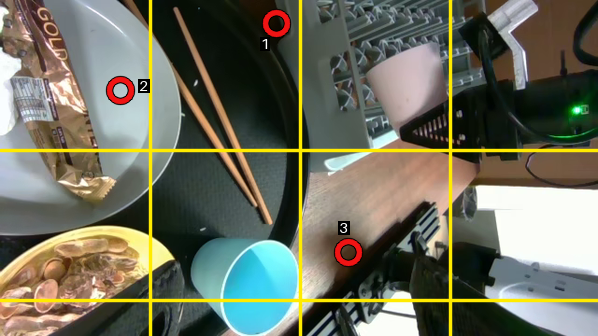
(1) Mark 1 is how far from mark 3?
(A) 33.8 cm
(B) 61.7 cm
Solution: A
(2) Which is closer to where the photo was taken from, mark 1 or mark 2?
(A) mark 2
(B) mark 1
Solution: A
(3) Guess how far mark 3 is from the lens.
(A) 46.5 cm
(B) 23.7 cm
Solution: A
